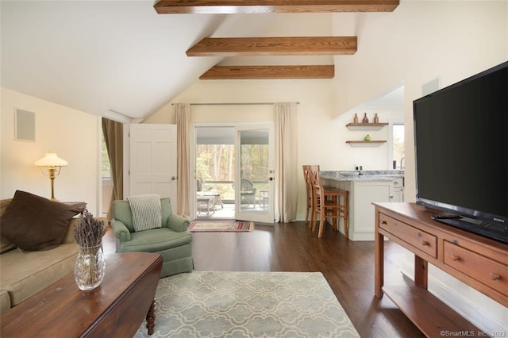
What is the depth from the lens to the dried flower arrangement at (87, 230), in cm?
131.9
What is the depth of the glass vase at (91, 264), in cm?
131.2
